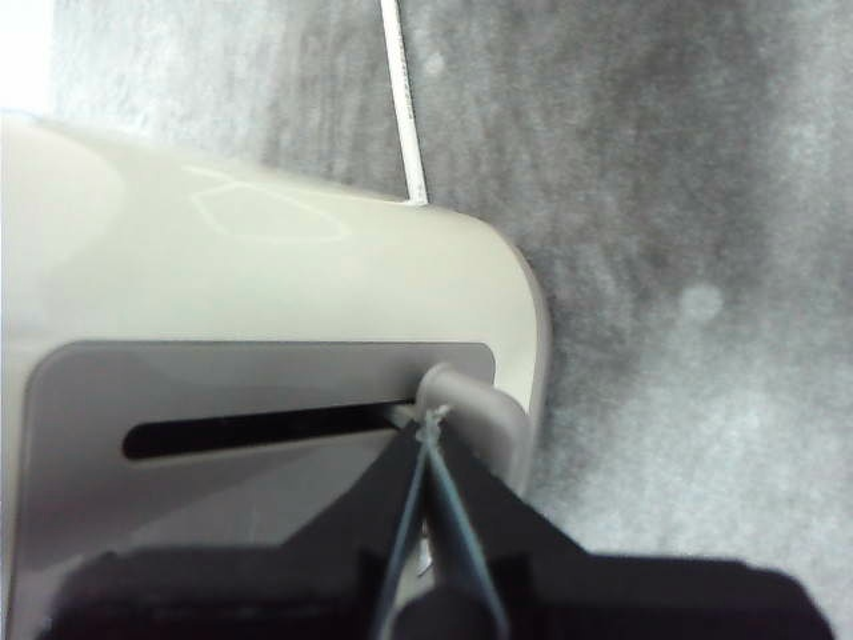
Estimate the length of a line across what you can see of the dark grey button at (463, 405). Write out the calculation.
True size ≈ 3.1 cm
Edge pixels: (424, 375), (530, 457)
Size in pixels = sqrt((530 - 424)^2 + (457 - 375)^2) = 134 px
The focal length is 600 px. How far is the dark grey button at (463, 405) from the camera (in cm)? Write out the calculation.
Depth = focal length * true size / size in pixels = 600 * 3.1 / 134 = 13.9 cm
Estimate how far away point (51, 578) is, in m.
0.093
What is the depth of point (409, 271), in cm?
14.3
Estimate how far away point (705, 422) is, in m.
0.168
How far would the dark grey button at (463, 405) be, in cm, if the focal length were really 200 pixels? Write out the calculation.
Depth = focal length * true size / size in pixels = 200 * 3.1 / 134 = 4.6 cm
